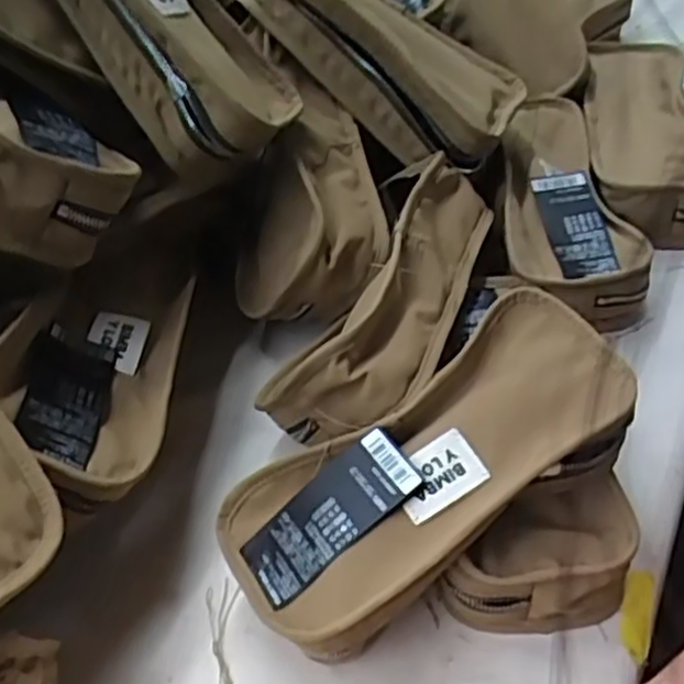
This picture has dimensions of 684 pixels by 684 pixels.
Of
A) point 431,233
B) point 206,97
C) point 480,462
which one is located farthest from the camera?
point 431,233

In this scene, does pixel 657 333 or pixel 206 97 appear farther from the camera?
pixel 657 333

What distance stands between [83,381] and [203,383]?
107mm

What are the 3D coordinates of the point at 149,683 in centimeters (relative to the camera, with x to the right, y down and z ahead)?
(-8.8, 15.5, 36.4)

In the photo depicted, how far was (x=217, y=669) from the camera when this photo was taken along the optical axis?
1.198ft

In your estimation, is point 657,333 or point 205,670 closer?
point 205,670

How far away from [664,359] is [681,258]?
0.291 feet

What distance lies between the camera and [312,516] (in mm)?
348

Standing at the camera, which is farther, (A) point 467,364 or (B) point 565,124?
(B) point 565,124

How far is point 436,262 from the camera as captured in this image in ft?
1.411

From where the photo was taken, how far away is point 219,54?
0.422 metres

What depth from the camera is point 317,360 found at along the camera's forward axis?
14.48 inches

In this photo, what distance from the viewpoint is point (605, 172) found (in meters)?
0.509

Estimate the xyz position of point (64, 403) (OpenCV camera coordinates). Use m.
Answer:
(-0.125, 0.027, 0.359)

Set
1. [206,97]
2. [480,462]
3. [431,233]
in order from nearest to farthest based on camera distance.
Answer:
1. [480,462]
2. [206,97]
3. [431,233]

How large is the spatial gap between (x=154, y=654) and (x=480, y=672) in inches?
5.92

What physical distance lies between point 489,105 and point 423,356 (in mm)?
189

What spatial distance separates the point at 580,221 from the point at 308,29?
201 millimetres

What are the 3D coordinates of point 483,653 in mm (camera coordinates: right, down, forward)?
(64, 142, 365)

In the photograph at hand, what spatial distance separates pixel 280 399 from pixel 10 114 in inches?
6.93

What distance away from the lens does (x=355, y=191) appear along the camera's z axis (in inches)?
18.06

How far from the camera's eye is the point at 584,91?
558mm

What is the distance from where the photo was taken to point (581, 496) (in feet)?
1.210
